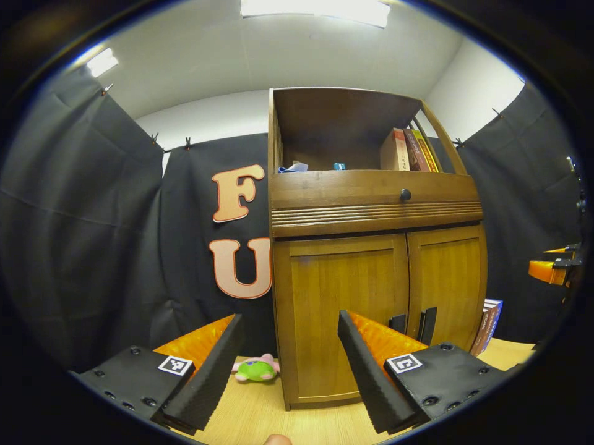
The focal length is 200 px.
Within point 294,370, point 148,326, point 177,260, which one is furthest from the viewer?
point 177,260

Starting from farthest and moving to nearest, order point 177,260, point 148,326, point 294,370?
point 177,260, point 148,326, point 294,370

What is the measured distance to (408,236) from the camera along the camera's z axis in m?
0.38

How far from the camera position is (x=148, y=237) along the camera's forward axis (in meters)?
0.70

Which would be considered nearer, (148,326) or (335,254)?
(335,254)

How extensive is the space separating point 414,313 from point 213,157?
1.21 meters

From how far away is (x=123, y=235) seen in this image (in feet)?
1.80

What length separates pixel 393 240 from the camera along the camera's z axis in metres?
0.37

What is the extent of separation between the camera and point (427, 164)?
56.4 cm

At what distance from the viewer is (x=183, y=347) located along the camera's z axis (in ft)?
0.24

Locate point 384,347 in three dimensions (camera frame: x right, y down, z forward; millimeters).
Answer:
(49, 76, 79)

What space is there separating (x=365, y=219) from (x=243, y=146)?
37.74 inches

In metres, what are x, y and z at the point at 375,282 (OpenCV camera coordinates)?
(0.157, 0.135, 0.356)

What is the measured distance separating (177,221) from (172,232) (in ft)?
0.23

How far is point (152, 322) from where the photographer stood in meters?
0.56

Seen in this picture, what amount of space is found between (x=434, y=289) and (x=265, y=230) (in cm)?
71.6

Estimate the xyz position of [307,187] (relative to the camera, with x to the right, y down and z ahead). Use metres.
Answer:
(0.022, -0.081, 0.397)

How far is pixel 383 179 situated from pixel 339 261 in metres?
0.23

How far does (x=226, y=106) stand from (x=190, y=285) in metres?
1.95

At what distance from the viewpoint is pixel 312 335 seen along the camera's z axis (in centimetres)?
32.8

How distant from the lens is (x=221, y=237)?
2.881ft

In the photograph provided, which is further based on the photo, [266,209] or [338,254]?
[266,209]

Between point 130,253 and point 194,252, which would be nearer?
point 130,253
